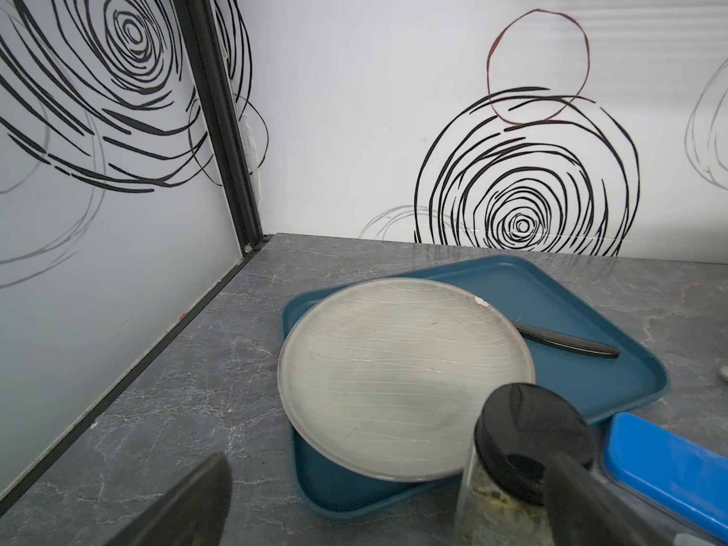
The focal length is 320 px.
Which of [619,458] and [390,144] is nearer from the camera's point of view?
[619,458]

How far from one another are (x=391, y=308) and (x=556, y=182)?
0.311 m

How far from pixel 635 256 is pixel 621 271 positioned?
10.3 centimetres

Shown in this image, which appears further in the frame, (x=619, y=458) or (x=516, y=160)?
(x=516, y=160)

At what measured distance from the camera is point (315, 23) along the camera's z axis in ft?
1.402

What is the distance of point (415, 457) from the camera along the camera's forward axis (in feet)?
0.669

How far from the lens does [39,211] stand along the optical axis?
0.944 ft

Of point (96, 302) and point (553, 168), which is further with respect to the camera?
point (553, 168)

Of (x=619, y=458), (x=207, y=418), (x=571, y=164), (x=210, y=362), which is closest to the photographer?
(x=619, y=458)

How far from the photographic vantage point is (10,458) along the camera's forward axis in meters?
0.272

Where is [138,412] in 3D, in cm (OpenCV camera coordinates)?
(-17.4, 10.2, 26.7)

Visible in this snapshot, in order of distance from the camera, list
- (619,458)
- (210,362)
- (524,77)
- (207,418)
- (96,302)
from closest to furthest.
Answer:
(619,458) < (207,418) < (210,362) < (96,302) < (524,77)

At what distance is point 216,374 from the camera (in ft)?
0.957

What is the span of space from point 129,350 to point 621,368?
1.592ft

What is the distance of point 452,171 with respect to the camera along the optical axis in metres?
0.468

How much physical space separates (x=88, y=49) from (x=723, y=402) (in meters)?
0.616

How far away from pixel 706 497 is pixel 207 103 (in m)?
0.603

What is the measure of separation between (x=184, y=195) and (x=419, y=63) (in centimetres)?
34.0

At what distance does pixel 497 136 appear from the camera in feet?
1.428

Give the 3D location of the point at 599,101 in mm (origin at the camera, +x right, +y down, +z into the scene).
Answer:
(299, -203, 389)

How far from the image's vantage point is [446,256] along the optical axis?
444 mm

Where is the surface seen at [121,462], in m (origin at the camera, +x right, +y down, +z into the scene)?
(-0.164, 0.122, 0.234)

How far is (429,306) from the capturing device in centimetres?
32.6
